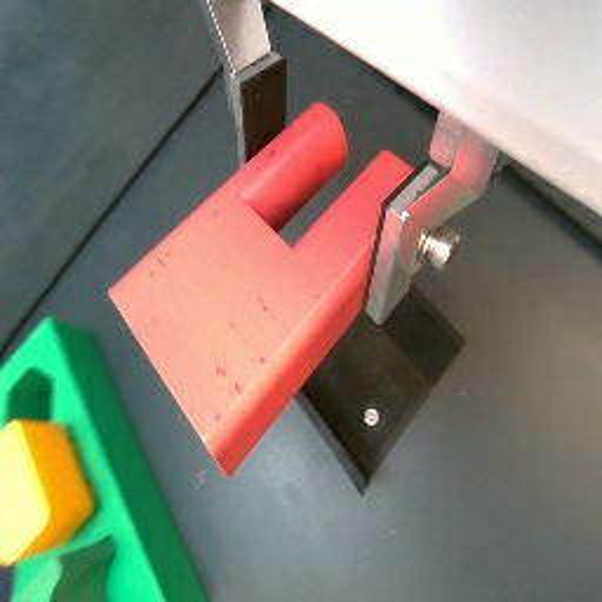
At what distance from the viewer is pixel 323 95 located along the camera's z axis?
0.37 metres

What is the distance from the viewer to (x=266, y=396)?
0.385 feet

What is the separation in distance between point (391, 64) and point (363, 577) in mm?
279

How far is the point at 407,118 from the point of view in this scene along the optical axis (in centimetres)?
34.3

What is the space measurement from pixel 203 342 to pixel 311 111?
9.8cm

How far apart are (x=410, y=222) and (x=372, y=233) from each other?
25 mm

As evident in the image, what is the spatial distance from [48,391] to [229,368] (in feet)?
1.06

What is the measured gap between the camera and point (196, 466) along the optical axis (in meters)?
0.32

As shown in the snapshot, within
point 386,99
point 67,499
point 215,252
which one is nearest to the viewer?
point 215,252

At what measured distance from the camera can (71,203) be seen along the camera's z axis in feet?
1.23

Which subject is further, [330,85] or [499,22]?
[330,85]

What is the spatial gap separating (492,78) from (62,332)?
36.5 cm

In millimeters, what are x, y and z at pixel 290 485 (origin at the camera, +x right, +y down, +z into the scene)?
(-3, 112, 301)

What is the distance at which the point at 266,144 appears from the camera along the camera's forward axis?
0.564ft

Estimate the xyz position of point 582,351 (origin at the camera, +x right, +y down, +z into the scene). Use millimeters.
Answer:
(216, 27, 273)

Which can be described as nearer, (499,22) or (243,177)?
(499,22)

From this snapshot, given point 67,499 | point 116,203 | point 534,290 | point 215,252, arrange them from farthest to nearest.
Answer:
1. point 116,203
2. point 534,290
3. point 67,499
4. point 215,252

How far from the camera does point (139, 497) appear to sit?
0.971ft

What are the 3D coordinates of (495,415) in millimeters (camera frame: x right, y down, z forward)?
(153, 64, 278)

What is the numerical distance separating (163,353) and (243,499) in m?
0.22

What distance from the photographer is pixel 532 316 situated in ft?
0.94

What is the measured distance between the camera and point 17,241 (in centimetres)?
36.7

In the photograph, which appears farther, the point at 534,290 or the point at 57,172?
the point at 57,172
